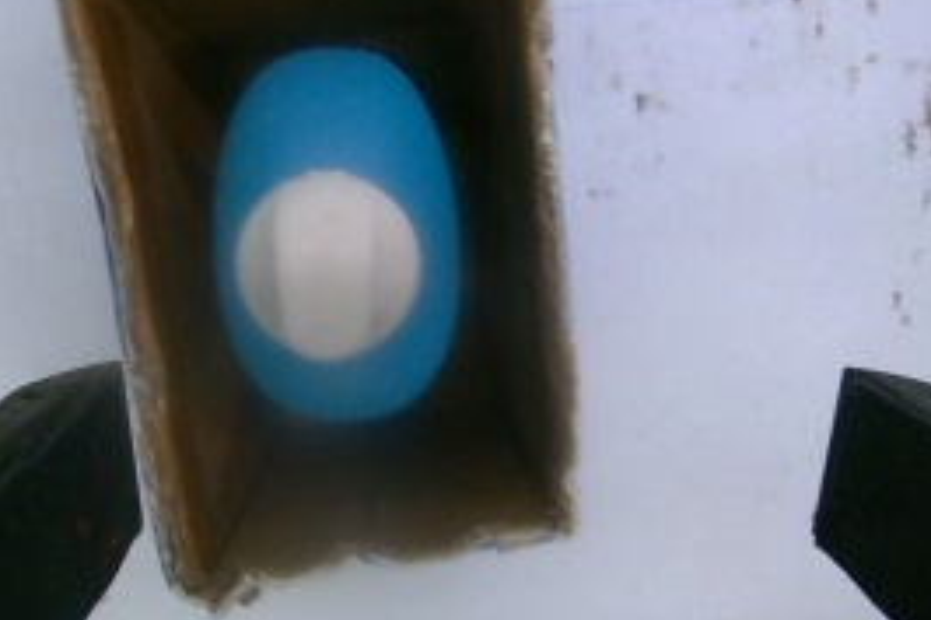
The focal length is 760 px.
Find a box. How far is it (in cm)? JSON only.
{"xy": [281, 492], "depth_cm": 21.6}
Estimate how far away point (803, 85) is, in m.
0.328
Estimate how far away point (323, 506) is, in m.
0.199
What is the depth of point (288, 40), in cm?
29.2
